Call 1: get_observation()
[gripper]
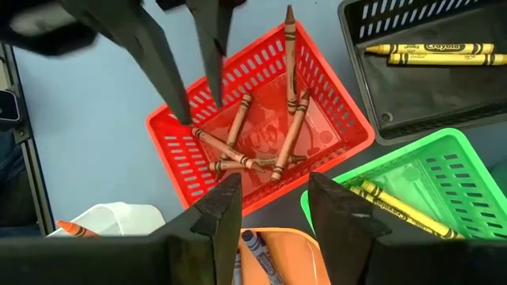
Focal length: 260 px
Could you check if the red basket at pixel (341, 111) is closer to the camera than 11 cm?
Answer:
No
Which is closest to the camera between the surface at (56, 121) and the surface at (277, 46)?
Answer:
The surface at (277, 46)
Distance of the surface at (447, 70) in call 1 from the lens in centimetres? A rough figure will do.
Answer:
About 21 cm
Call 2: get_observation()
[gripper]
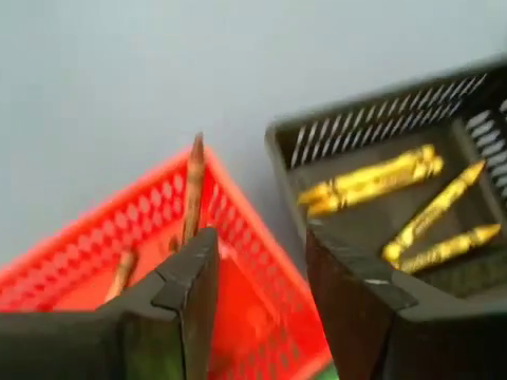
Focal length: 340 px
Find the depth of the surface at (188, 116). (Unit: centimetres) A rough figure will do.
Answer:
About 23 cm
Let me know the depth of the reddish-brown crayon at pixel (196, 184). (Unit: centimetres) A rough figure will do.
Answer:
About 17 cm
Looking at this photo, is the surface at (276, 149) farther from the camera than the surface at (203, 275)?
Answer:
Yes
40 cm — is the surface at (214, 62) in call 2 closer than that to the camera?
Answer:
Yes
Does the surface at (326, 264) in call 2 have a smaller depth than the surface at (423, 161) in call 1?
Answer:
Yes
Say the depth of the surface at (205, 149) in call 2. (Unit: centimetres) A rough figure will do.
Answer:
About 16 cm
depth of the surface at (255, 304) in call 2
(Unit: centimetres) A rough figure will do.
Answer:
About 20 cm
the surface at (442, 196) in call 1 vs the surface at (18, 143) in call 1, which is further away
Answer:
The surface at (18, 143) in call 1
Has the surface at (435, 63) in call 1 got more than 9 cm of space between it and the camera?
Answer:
Yes
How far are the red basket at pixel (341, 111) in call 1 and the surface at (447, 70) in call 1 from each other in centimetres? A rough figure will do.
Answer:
About 10 cm
